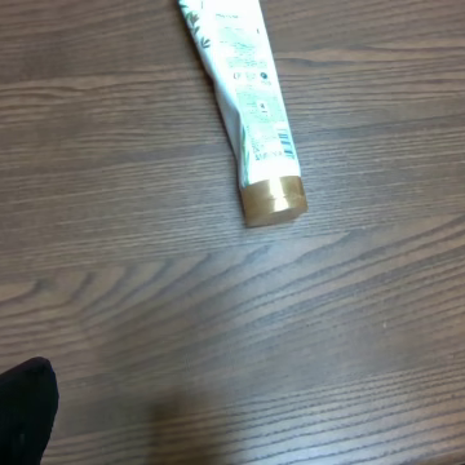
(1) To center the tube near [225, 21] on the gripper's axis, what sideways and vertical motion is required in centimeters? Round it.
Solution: 3cm to the left, 8cm up.
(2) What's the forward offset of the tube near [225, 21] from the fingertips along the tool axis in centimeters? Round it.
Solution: Roughly 30cm.
